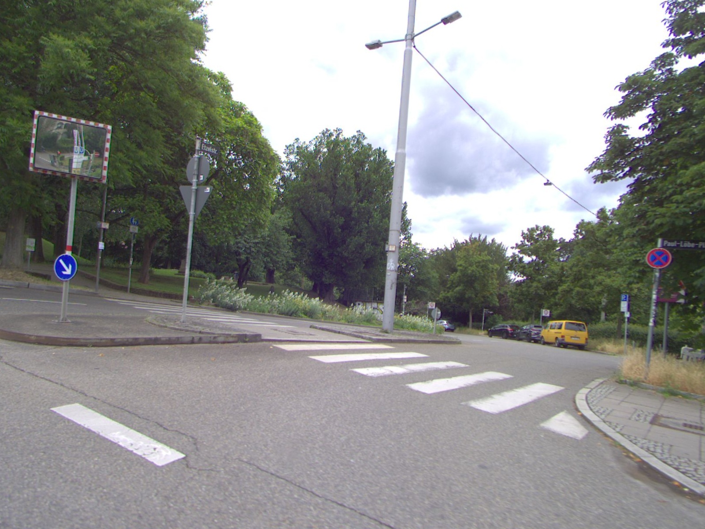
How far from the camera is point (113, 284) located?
20.4 m

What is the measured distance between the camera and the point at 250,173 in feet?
64.5

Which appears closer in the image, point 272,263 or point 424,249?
point 272,263

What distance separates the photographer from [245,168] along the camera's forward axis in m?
19.6

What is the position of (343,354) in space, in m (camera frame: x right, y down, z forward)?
(-0.18, 1.78, 8.93)

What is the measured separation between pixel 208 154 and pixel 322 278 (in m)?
27.7

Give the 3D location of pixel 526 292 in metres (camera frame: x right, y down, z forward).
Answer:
(17.28, 2.70, 44.41)

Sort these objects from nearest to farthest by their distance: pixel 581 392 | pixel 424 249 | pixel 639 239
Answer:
pixel 581 392, pixel 639 239, pixel 424 249

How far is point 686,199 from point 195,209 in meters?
9.54

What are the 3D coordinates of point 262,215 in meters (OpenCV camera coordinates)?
(-4.58, -2.36, 21.82)

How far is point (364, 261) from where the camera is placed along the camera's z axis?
111 ft

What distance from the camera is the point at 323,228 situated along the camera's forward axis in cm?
3341

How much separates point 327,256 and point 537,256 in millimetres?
22378

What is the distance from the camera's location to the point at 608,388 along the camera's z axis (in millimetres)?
8943

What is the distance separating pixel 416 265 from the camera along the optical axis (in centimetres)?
4843

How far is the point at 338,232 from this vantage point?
34204mm

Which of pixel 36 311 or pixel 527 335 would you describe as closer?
pixel 36 311

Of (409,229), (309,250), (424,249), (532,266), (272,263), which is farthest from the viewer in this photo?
(424,249)

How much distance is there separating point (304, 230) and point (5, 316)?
33268 mm

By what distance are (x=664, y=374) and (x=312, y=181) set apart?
27.4 meters

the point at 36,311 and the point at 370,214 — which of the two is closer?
the point at 36,311

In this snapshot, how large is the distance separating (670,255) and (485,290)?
49.1 meters

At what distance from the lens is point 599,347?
30.3m
